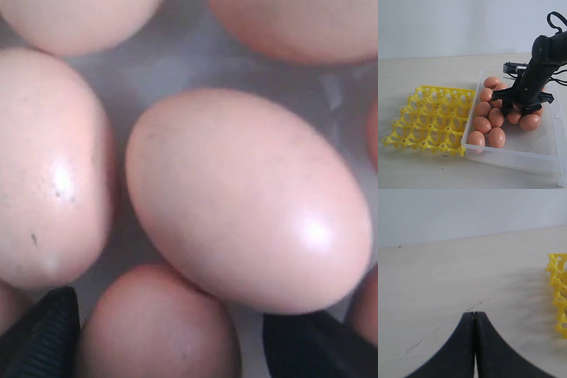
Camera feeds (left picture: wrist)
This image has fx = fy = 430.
Question: Exercise: find the lateral displacement from the fingertips to the larger-looking egg at pixel column 246, row 199. I need it in centimeters.
Answer: Right by 1.3 cm

Question: To aim at the larger-looking egg at pixel column 246, row 199, must I shift up or down in what my camera sees?
Answer: Up

